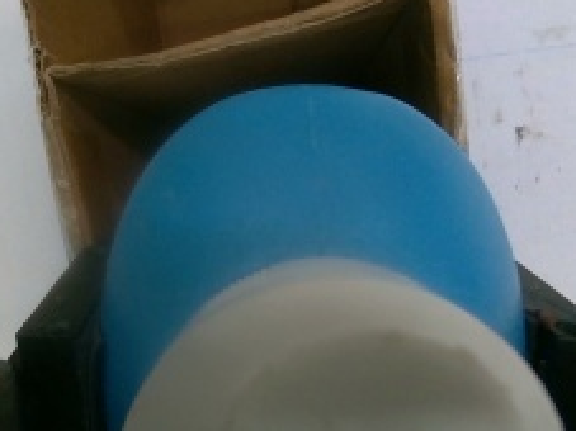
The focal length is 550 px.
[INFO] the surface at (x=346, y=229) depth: 70 mm
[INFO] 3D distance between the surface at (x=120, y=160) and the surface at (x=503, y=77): 205 mm
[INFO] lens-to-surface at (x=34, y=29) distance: 132 mm
